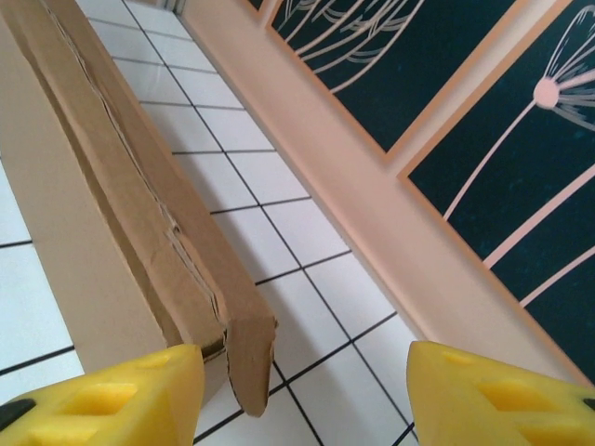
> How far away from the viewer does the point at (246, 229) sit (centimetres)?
43.3 centimetres.
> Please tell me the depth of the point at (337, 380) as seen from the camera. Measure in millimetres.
359 millimetres.
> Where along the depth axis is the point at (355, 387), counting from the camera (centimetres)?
36.4 centimetres.
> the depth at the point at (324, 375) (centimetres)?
35.5 centimetres.
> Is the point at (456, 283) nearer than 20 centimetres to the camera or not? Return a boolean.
False
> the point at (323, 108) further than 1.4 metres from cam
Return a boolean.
False
